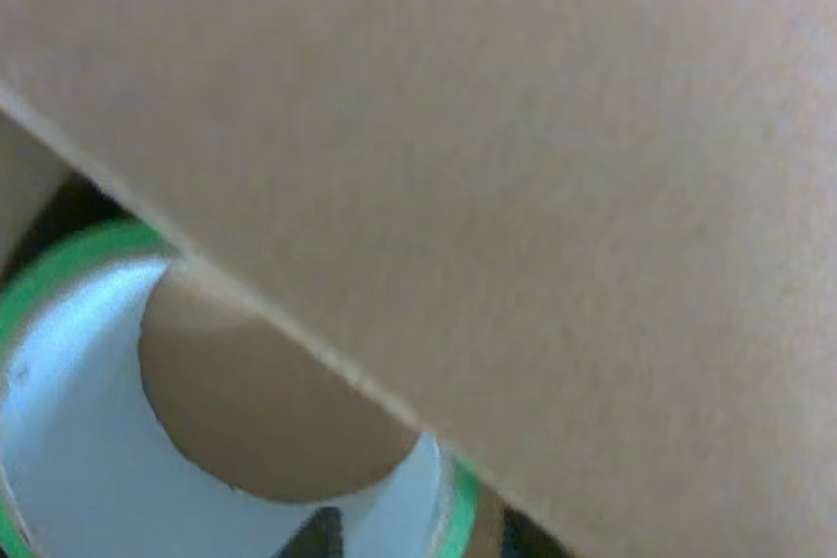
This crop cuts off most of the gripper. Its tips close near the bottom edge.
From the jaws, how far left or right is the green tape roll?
Should be 6.5 cm to the left.

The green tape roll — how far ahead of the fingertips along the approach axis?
Something like 2.1 cm.

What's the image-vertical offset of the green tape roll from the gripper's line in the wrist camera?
3.5 cm up in the wrist view.

